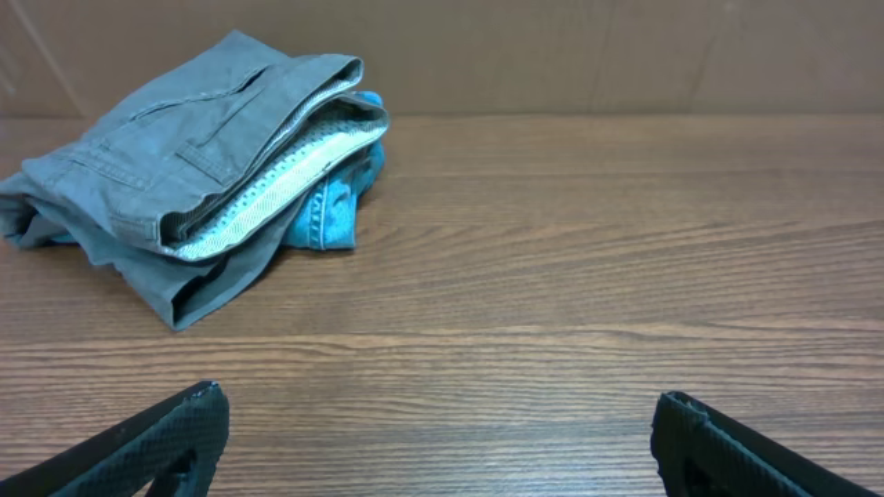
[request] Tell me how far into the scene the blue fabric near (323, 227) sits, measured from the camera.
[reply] 0.361 m
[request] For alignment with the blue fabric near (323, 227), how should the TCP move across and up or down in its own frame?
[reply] Left 0.097 m and down 0.070 m
